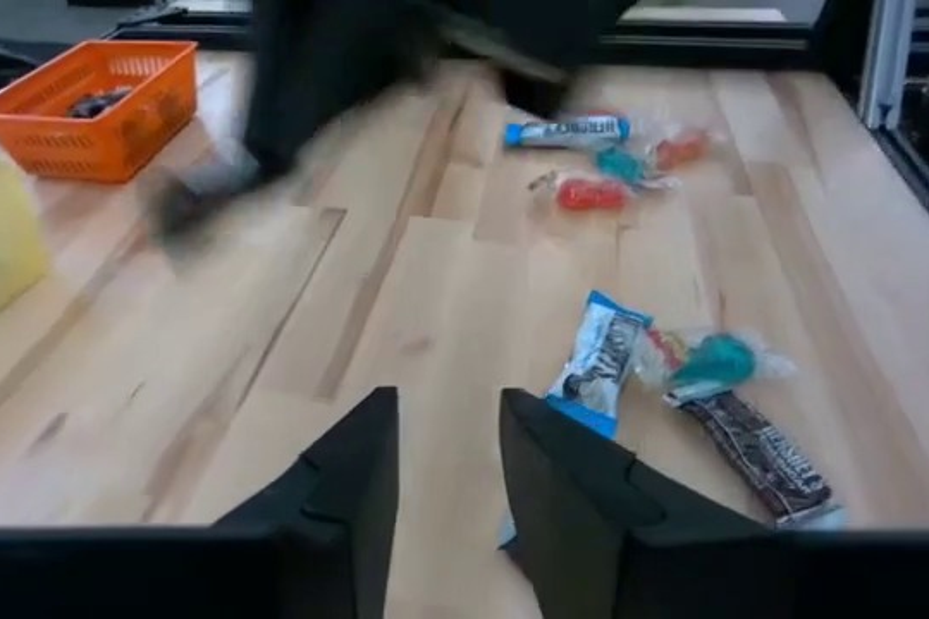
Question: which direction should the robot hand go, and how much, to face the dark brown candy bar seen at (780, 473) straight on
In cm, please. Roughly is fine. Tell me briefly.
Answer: About 14 cm right and 8 cm down.

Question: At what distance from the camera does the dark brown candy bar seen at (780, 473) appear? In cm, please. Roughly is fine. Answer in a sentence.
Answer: It's about 22 cm away.

